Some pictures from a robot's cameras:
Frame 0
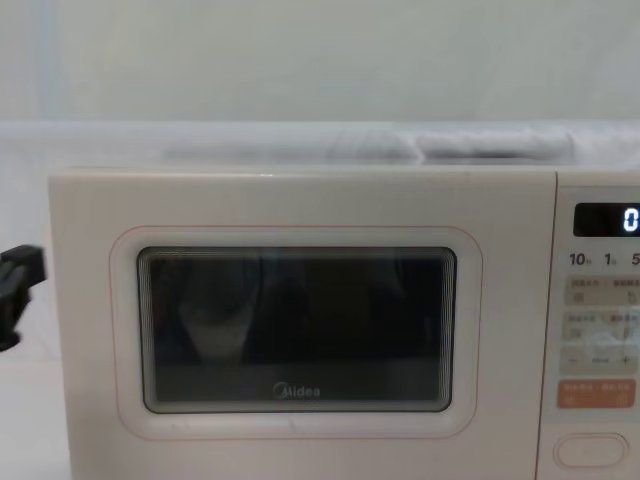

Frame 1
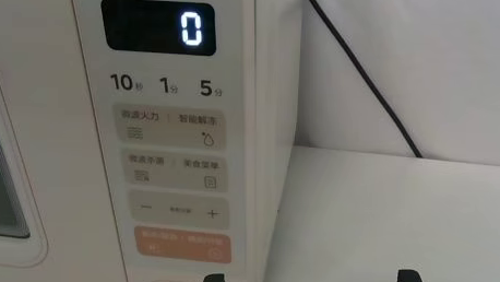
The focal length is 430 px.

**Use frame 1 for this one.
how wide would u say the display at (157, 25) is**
24 mm

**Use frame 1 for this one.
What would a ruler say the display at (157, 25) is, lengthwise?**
52 mm

